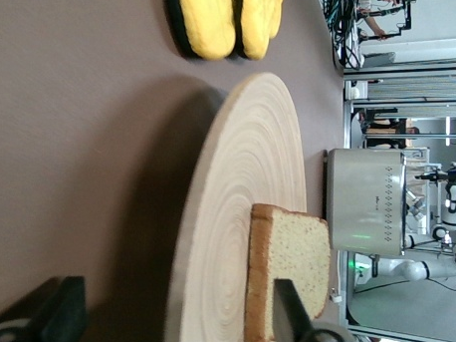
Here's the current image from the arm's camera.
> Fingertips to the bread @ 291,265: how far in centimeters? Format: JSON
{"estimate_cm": 18.1}
